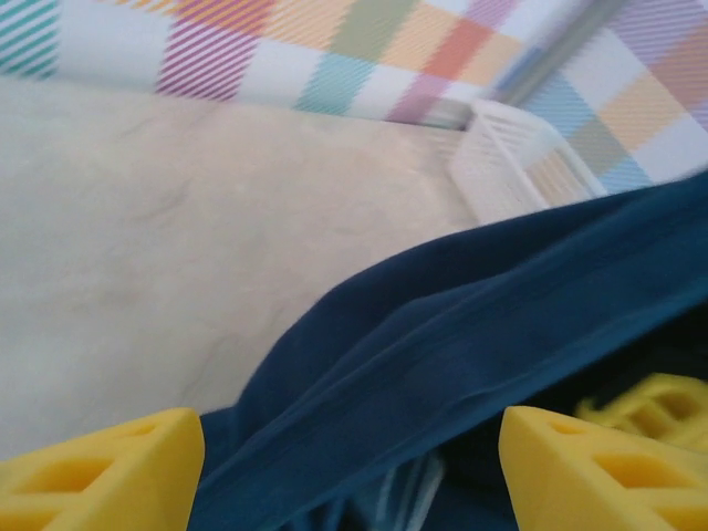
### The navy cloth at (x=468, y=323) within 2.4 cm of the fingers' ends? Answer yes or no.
no

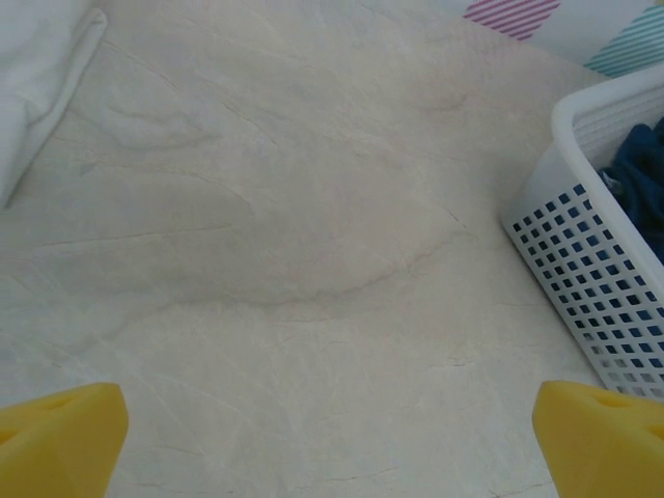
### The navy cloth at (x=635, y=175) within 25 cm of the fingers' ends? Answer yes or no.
no

